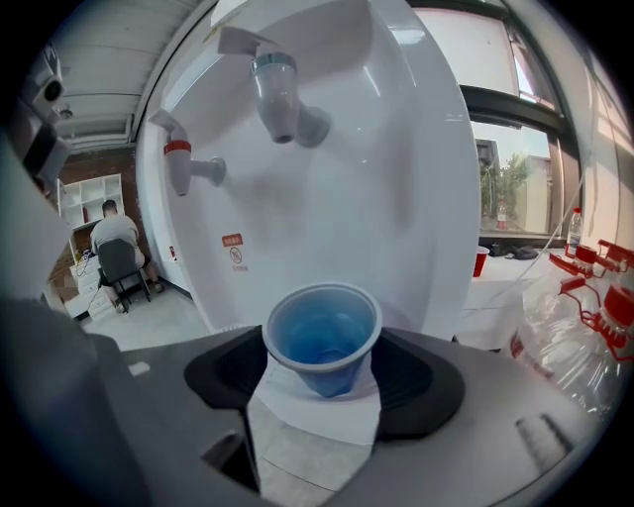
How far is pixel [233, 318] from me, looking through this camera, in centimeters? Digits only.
18

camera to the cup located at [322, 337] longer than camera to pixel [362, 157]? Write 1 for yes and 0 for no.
1

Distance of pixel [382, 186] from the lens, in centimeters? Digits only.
8

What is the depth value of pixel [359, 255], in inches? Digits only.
4

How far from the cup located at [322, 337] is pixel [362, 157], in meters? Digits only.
0.13

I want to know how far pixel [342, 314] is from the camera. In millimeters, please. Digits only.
101

